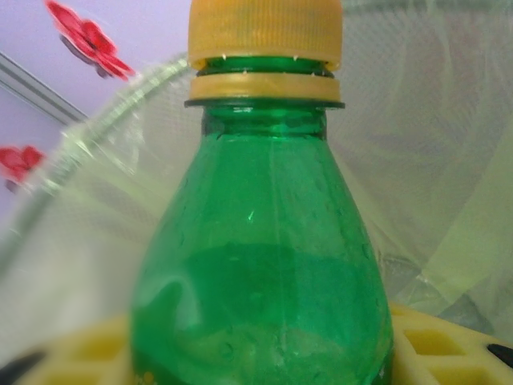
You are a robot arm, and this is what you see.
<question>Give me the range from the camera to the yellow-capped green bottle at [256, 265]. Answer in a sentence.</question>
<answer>The scene depth at the yellow-capped green bottle at [256, 265] is 54mm.</answer>
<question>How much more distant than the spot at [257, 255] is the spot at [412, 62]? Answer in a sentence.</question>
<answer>From the viewpoint, the spot at [412, 62] is farther than the spot at [257, 255] by approximately 66mm.</answer>
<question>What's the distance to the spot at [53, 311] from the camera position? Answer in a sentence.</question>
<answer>The z-distance from the camera to the spot at [53, 311] is 165mm.</answer>
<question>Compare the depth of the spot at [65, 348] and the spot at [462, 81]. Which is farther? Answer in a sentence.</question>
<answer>Of the spot at [65, 348] and the spot at [462, 81], the more distant from the viewpoint is the spot at [462, 81].</answer>
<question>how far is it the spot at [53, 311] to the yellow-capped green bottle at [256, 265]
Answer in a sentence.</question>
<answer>The spot at [53, 311] and the yellow-capped green bottle at [256, 265] sit about 164mm from each other.</answer>
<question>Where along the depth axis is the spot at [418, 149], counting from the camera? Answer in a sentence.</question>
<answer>The z-distance from the camera to the spot at [418, 149] is 160mm.</answer>
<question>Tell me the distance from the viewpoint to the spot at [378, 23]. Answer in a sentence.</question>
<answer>The distance from the camera to the spot at [378, 23] comes out to 118mm.</answer>
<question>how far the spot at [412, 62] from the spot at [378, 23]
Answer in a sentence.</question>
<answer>The spot at [378, 23] lies at a distance from the spot at [412, 62] of about 20mm.</answer>
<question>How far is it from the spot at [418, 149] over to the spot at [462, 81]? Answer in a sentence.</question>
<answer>The Euclidean distance from the spot at [418, 149] to the spot at [462, 81] measures 52mm.</answer>
